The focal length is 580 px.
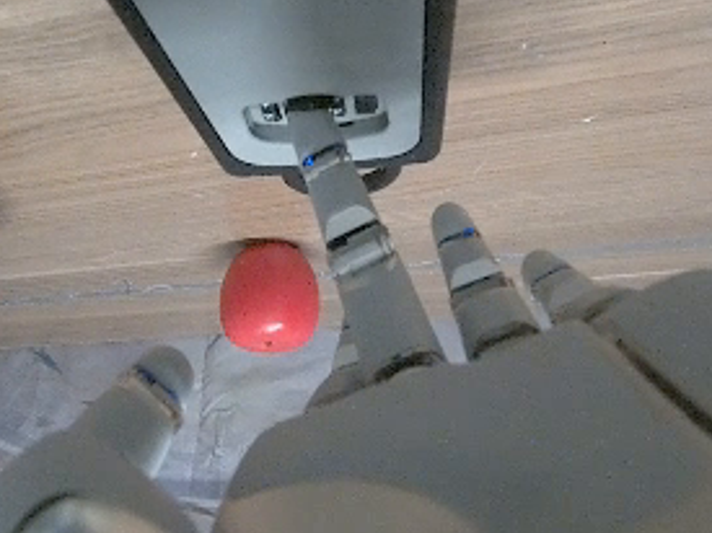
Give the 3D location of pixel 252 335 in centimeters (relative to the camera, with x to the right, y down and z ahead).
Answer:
(-7.6, 4.5, 41.8)

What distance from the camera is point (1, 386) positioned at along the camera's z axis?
33.79 inches

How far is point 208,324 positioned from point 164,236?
0.329m

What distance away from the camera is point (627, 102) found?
0.260 meters

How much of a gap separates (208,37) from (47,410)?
83.4 centimetres

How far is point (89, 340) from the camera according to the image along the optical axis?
80.8 centimetres

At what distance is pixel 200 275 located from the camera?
1.685 ft

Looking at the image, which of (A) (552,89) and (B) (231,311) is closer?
(A) (552,89)

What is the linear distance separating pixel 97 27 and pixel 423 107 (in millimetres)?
119

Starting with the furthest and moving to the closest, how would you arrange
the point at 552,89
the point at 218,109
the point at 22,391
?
1. the point at 22,391
2. the point at 552,89
3. the point at 218,109

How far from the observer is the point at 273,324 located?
414 mm

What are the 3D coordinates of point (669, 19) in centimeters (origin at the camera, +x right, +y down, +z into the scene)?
(11.2, -8.2, 20.7)

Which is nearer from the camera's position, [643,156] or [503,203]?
[643,156]

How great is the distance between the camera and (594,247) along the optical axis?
0.475 metres

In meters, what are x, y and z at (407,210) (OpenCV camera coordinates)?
(0.033, -0.035, 0.380)

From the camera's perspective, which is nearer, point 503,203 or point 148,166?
point 148,166

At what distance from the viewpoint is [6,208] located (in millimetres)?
351

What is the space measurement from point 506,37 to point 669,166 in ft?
0.561

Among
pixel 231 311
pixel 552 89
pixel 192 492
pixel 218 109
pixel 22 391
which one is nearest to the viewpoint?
pixel 218 109

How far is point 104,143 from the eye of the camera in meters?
0.278

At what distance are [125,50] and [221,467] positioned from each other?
63.4cm

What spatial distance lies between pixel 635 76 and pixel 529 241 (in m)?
0.220

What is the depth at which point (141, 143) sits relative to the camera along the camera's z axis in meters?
0.279
